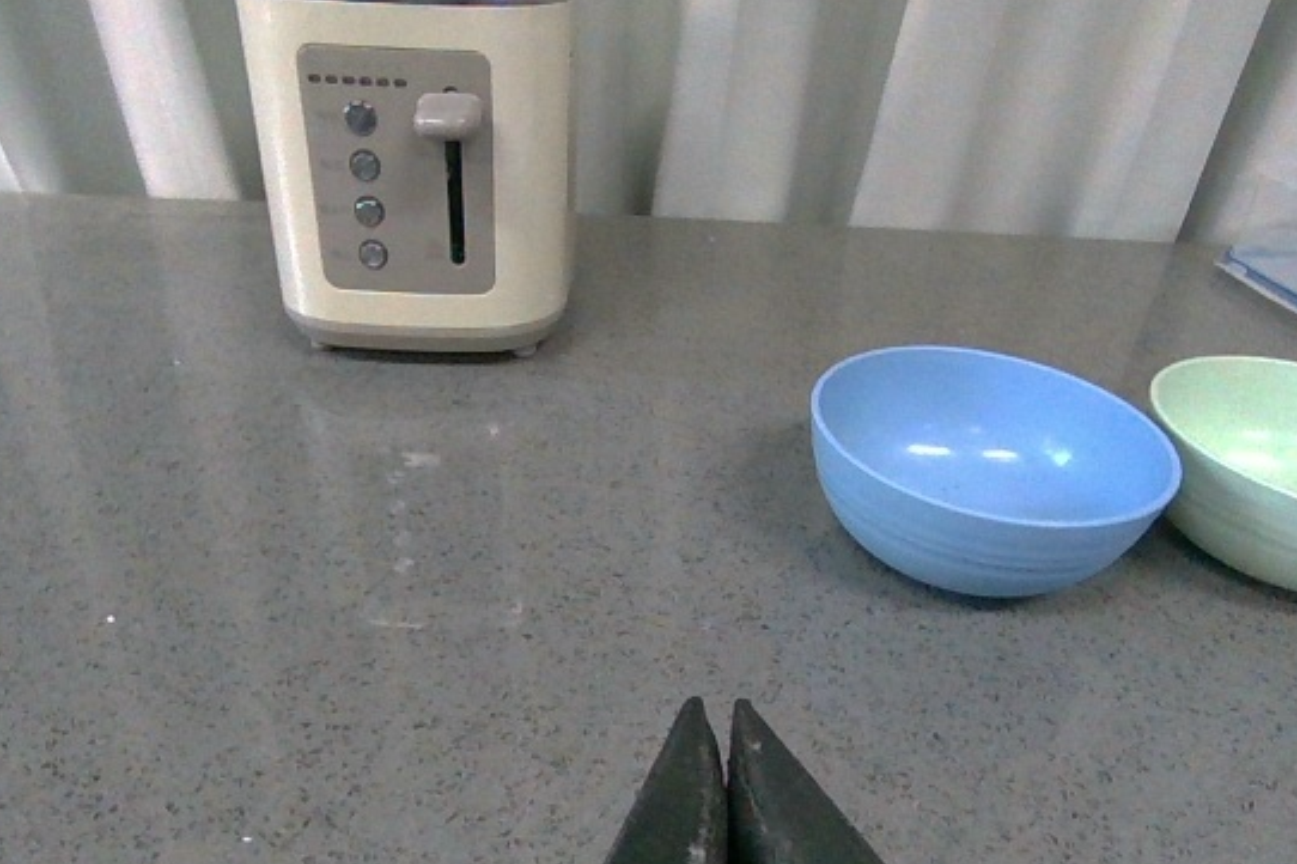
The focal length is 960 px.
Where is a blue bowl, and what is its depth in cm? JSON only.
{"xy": [996, 465], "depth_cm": 40.9}
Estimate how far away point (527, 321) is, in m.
0.49
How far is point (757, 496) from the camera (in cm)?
41.0
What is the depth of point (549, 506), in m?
0.40
